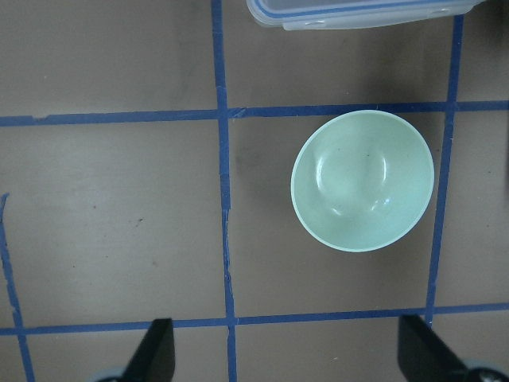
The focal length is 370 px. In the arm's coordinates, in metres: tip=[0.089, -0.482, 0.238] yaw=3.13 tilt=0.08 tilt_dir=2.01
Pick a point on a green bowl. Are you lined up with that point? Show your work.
Green bowl: pixel (363, 174)
Going straight down, the gripper lands at: (259, 201)
Gap right in the picture ≈ 0.113 m
Gap up in the picture ≈ 0.028 m
Picture right, in the arm's axes = (cos(yaw), sin(yaw)) = (cos(3.13), sin(3.13)) = (-1.000, 0.012)
Picture up, in the arm's axes = (-sin(yaw), cos(yaw)) = (-0.012, -1.000)
Move = gap right · picture right + gap up · picture up = 0.113 · (-1.000, 0.012) + 0.028 · (-0.012, -1.000) = (-0.113, -0.027) m
Target = tip + move = (0.089, -0.482) + (-0.113, -0.027) = (-0.024, -0.509) m
Length of the move = √((-0.113)² + (-0.027)²) = 0.116 m
Lined up (within 0.02 m)? 0.116 ≥ 0.02, so no
